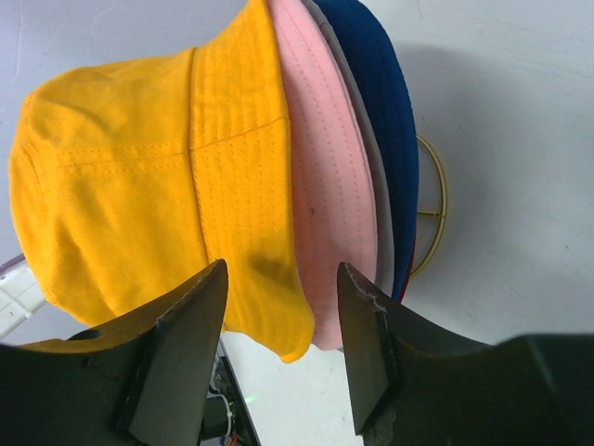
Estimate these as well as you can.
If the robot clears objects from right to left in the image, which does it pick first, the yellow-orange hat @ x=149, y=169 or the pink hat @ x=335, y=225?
The pink hat.
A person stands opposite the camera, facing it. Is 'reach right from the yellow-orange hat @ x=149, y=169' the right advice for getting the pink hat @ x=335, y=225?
No.
